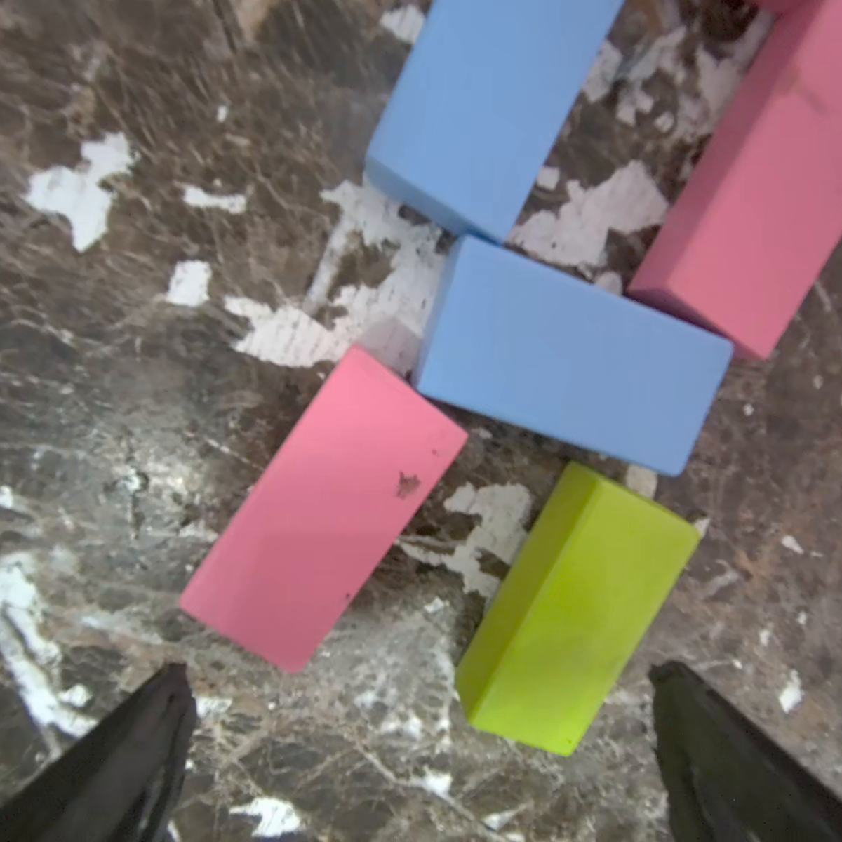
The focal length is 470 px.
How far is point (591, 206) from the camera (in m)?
0.103
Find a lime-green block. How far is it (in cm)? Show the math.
Position in the image: (587, 586)
Opposite edges: (505, 737), (637, 495)
Span in the image = sqrt((637 - 505)**2 + (737 - 495)**2) = 276 px
Actual span ~ 6.0 cm
Distance from the camera = focal length * actual span / span in the image = 470 * 6.0 / 276 = 10.2 cm
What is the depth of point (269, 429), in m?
0.104
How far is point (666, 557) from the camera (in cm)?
10.6
